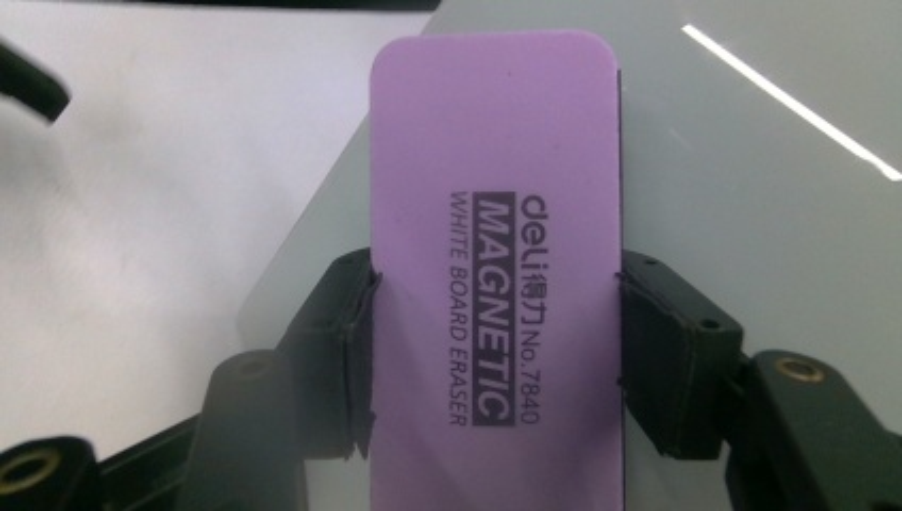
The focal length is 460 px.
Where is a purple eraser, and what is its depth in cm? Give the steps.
Location: (496, 111)
Endpoints: (379, 271), (617, 271)
Size in pixels = 617 - 379 = 238 px
Real size ~ 4.1 cm
Depth = focal length * real size / size in pixels = 460 * 4.1 / 238 = 7.9 cm
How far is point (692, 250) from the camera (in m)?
0.109
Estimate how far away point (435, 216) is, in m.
0.082
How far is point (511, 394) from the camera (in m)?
0.078
